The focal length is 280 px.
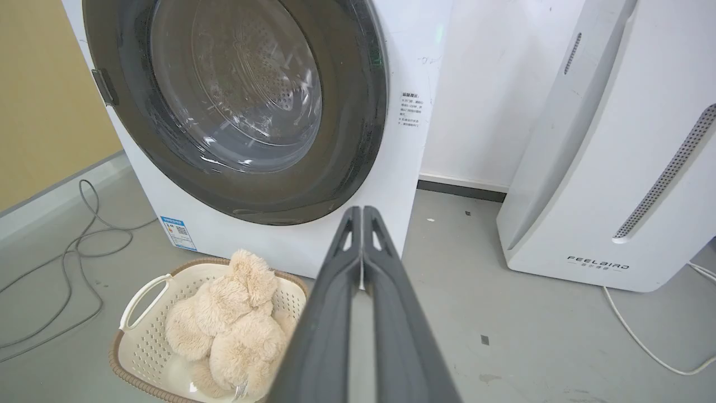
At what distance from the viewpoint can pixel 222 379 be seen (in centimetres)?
45.0

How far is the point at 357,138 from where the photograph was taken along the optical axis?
0.379 metres

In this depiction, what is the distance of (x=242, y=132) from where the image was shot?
521mm

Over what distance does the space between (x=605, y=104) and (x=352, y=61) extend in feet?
1.461

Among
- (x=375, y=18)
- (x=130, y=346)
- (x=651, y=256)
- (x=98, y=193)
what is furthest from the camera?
(x=98, y=193)

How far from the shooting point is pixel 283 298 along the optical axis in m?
0.549

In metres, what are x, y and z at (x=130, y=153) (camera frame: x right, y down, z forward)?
(-0.482, -0.093, 0.572)

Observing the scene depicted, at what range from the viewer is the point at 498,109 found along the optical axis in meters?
0.821

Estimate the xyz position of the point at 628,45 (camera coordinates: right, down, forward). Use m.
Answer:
(0.414, -0.232, 0.395)

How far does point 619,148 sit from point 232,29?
683 mm

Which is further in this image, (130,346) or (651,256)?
(651,256)

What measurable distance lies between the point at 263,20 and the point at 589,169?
0.627 metres

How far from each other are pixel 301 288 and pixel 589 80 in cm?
65.0

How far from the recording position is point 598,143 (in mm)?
485

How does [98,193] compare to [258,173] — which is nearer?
[258,173]

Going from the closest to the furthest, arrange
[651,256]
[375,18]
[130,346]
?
[375,18]
[130,346]
[651,256]

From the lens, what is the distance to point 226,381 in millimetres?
449

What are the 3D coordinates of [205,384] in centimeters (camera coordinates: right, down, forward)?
(-27.0, 33.3, 47.4)

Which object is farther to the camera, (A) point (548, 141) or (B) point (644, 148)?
(A) point (548, 141)

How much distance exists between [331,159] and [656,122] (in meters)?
0.550

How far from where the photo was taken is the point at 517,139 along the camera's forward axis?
85.6 cm

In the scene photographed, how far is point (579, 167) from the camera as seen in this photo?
20.45 inches

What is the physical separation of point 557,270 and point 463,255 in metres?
0.234
